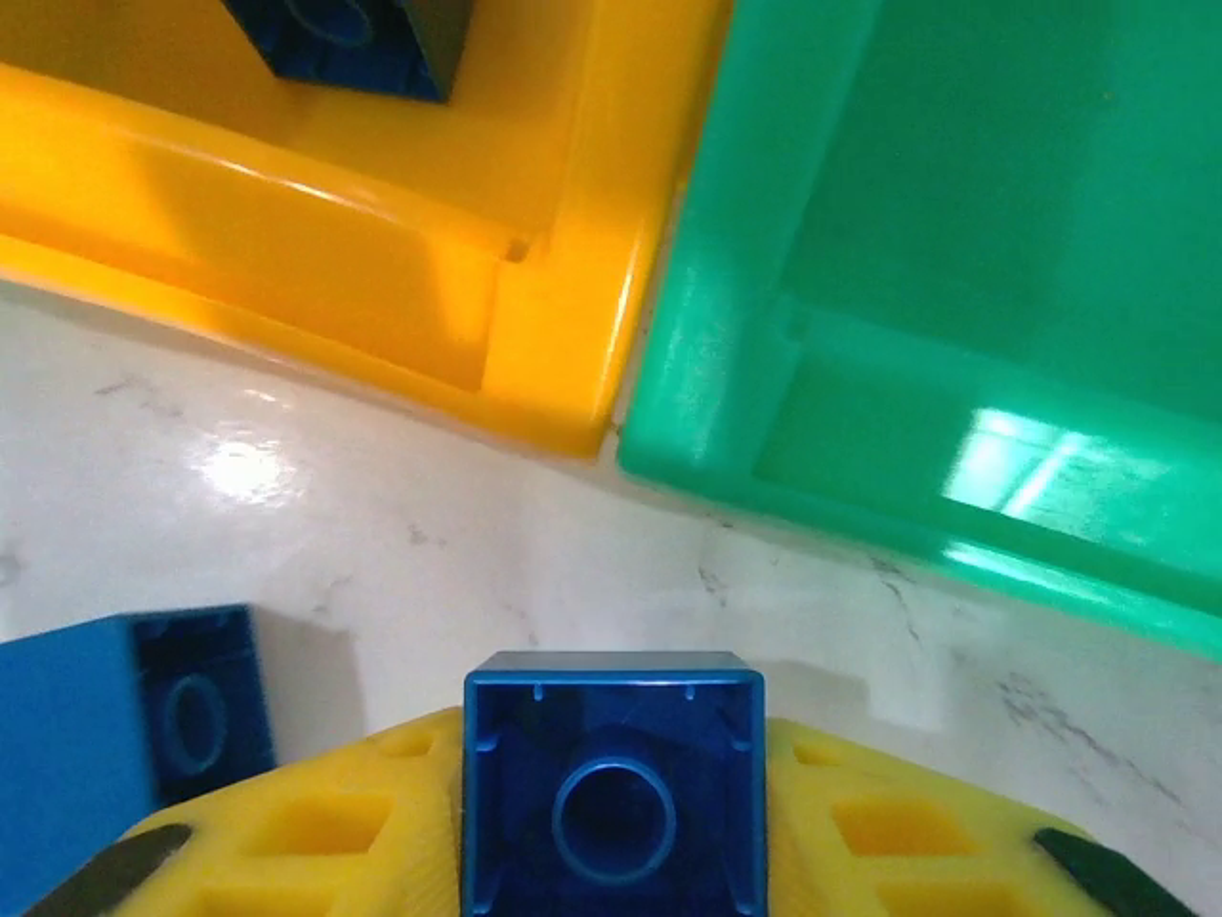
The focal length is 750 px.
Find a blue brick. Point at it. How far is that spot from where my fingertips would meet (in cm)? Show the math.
Where the fingertips would meet: pixel (615, 754), depth ~ 9.3 cm
Blue brick: pixel (611, 755), depth ~ 7.9 cm
Forward = object depth - fingertip depth = 7.9 - 9.3 = -1.4 cm
Right of the fingertips ~ 0.0 cm
Down from the fingertips ~ -0.5 cm
Straight-line distance = sqrt(forward**2 + right**2 + down**2) = sqrt((-1.4)**2 + 0.0**2 + (-0.5)**2) = 1.5 cm
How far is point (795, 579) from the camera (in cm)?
12.0
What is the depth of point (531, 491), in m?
0.123
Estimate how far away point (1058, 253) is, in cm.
12.3
